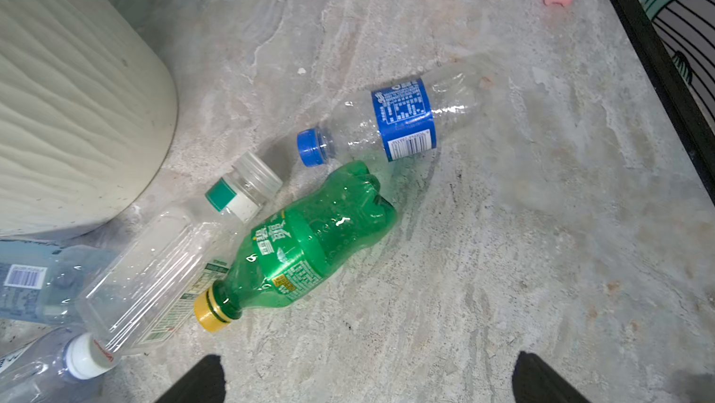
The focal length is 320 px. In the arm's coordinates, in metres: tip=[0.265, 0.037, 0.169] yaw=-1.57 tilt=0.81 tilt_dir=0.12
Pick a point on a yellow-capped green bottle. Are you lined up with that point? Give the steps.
Yellow-capped green bottle: at (309, 244)
Going straight down, the gripper lands at: (389, 331)
Offset right in the picture ≈ -0.050 m
Offset up in the picture ≈ 0.055 m
Picture right, in the arm's axes = (cos(yaw), sin(yaw)) = (cos(-1.57), sin(-1.57)) = (0.001, -1.000)
Picture up, in the arm's axes = (-sin(yaw), cos(yaw)) = (1.000, 0.001)
Move = offset right × picture right + offset up × picture up = -0.050 × (0.001, -1.000) + 0.055 × (1.000, 0.001) = (0.055, 0.050) m
Target = tip + move = (0.265, 0.037) + (0.055, 0.050) = (0.320, 0.087) m
Length of the move = √(0.055² + 0.050²) = 0.074 m
Lined up (within 0.02 m)? 0.074 ≥ 0.02, so no
